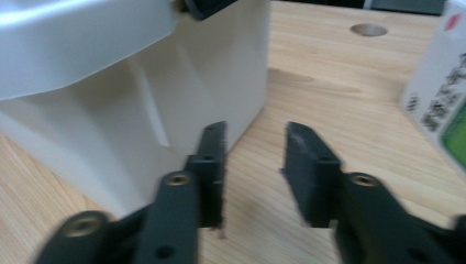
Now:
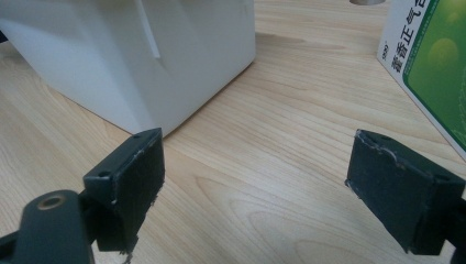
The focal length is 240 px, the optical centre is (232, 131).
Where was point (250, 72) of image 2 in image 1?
[259, 121]
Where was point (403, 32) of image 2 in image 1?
[441, 91]
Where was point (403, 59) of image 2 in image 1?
[440, 121]
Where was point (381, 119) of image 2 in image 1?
[426, 196]
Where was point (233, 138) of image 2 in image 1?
[255, 224]
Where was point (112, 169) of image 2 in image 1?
on the gripper
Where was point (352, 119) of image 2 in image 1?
hidden
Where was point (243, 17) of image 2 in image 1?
[256, 64]
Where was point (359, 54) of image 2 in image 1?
[378, 100]
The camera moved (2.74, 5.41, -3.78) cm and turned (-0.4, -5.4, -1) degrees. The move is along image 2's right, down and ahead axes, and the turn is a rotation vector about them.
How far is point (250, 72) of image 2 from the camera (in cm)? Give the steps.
In image 1: (259, 121)
Lens distortion: small
Corrected for the turn = (259, 121) rotated by (0.4, 5.4, 1) degrees = (282, 120)
Disparity in y = 120 − 72 = 48 px
Pixels from centre = 120 − 131 = -11 px
Depth = (focal length × move down − pixels from centre × move ahead) / disparity = (240 × 5.41 − (-11) × (-3.78)) / 48 = (1298.4 − 41.58) / 48 = 1256.82 / 48 = 26.2 cm
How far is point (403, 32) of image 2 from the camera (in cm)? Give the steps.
In image 1: (441, 91)
Lens distortion: small
Corrected for the turn = (441, 91) rotated by (0.4, 5.4, 1) degrees = (486, 90)
Disparity in x = 486 − 403 = 83 px
Pixels from centre = 486 − 232 = 254 px
Depth = (focal length × move right − pixels from centre × move ahead) / disparity = (240 × 2.74 − 254 × (-3.78)) / 83 = (657.6 − (-960.12)) / 83 = 1617.72 / 83 = 19.5 cm
